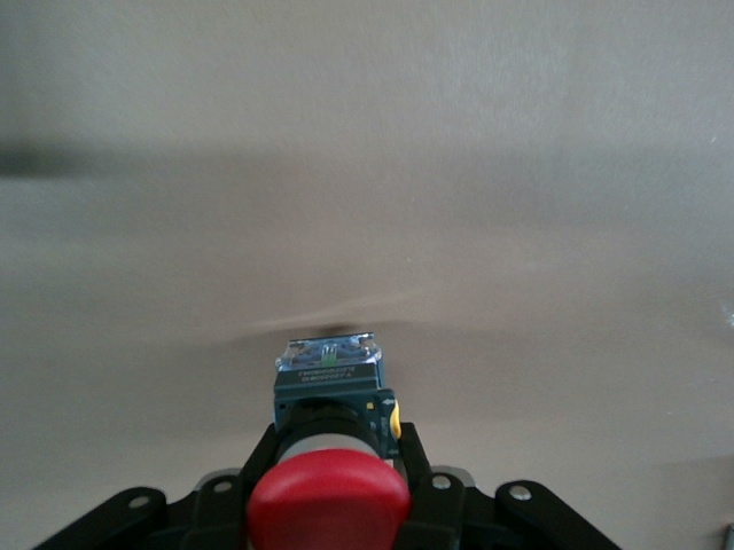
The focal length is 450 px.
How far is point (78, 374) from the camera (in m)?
0.178
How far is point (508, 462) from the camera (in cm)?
21.9
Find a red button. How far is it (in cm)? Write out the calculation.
Location: (335, 499)
Opposite edges: (250, 499), (410, 499)
Span in the image = 410 - 250 = 160 px
True span ≈ 3.6 cm
Depth = focal length * true span / span in the image = 450 * 3.6 / 160 = 10.1 cm
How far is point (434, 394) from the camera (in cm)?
20.2
